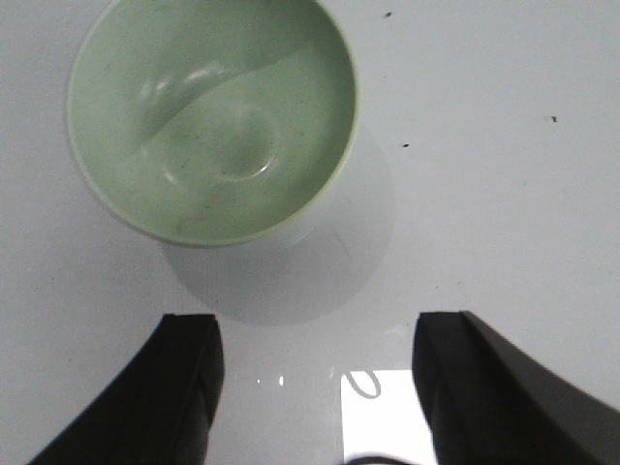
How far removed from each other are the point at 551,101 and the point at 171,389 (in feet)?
0.945

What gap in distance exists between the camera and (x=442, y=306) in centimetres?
27.1

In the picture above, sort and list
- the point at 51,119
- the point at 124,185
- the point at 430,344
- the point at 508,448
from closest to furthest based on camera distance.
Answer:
the point at 508,448 → the point at 430,344 → the point at 124,185 → the point at 51,119

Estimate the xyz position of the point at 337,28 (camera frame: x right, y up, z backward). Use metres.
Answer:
(0.015, 0.093, -0.231)

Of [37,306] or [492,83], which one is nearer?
[37,306]

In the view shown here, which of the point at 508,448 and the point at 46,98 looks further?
the point at 46,98

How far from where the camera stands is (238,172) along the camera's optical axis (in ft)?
0.902

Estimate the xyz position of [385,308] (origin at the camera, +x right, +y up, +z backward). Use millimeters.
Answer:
(44, -49, -270)

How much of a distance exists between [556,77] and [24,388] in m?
0.356

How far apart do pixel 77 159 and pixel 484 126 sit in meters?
0.224

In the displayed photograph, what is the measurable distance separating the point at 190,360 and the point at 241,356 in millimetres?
181

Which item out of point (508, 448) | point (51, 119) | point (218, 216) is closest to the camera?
point (508, 448)

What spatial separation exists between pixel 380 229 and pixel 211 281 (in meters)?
0.102

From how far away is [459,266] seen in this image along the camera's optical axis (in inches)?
10.82

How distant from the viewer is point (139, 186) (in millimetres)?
249

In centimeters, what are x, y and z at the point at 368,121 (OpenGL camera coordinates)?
(3.7, 6.0, -28.7)

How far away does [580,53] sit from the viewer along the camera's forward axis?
29.7 centimetres

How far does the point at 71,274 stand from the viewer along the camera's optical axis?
27.1cm

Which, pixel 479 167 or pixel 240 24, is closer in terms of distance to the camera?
pixel 240 24

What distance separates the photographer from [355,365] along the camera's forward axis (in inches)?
10.41

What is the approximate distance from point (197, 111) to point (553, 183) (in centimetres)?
21.3

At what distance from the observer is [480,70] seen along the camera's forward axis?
29.4 centimetres

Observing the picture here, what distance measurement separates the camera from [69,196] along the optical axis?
10.91 inches
